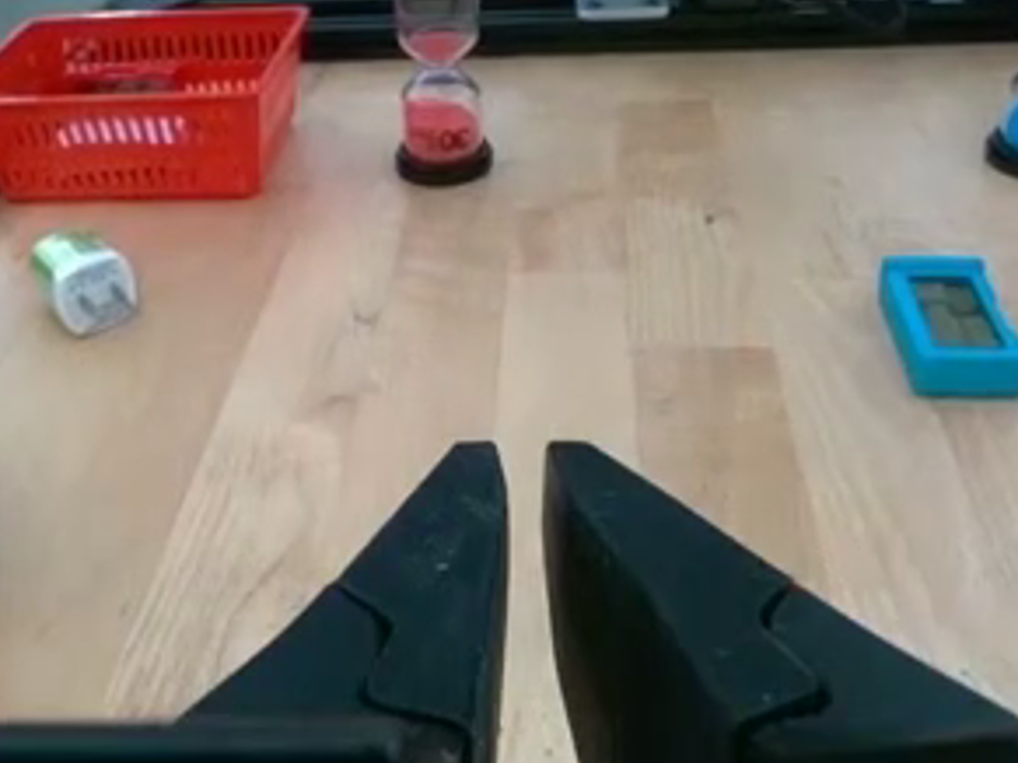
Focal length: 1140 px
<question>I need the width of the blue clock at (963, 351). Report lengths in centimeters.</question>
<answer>~3.8 cm</answer>
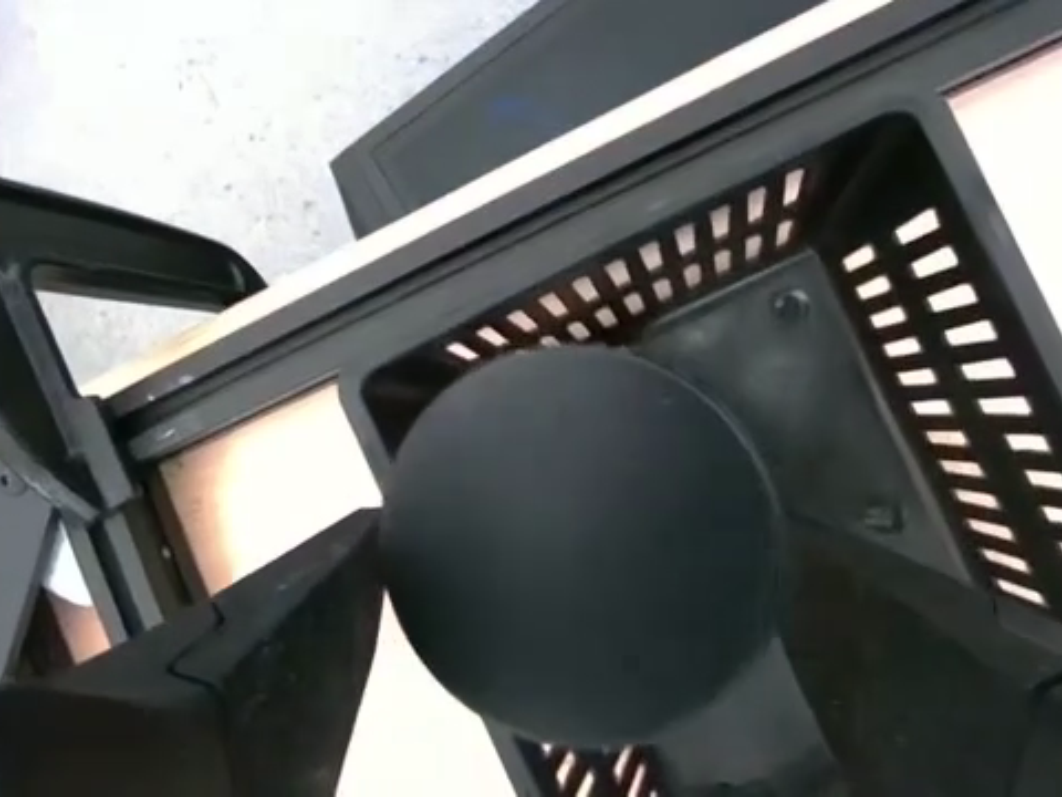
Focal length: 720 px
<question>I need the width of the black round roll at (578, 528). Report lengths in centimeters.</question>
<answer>~5.4 cm</answer>
